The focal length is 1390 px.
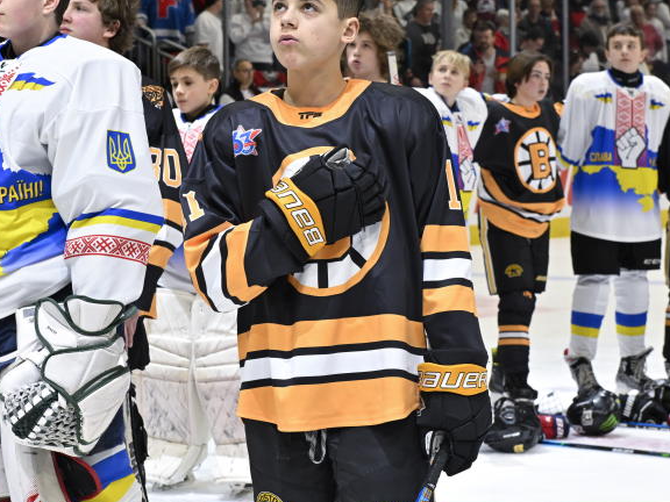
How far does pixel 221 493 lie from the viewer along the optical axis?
190 inches

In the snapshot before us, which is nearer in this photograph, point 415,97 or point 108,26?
point 415,97

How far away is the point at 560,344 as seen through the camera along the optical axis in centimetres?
780

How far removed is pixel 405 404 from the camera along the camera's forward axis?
100 inches

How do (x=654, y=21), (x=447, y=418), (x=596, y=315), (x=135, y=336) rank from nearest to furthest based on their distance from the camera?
(x=447, y=418), (x=135, y=336), (x=596, y=315), (x=654, y=21)

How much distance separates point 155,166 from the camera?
148 inches

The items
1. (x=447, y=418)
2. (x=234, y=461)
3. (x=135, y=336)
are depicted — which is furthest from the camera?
(x=234, y=461)

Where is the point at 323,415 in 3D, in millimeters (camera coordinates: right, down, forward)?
(-20, 298, 2519)

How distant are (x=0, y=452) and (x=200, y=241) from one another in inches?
24.0

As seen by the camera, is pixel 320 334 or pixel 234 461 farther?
pixel 234 461

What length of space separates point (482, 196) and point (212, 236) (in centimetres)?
356

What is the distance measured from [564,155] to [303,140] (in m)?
3.81

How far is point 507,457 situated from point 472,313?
2.90m

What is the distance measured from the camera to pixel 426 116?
2.60 metres

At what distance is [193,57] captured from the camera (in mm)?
4735

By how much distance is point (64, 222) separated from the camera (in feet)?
9.02

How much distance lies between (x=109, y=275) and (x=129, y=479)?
1.71 feet

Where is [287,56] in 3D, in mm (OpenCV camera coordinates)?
(-87, -361, 2583)

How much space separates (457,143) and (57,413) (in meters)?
3.65

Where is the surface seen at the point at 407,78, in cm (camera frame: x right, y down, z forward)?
(58, -138, 1119)

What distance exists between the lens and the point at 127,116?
9.03 feet

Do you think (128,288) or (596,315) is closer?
(128,288)

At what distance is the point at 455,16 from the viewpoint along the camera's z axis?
1178 cm
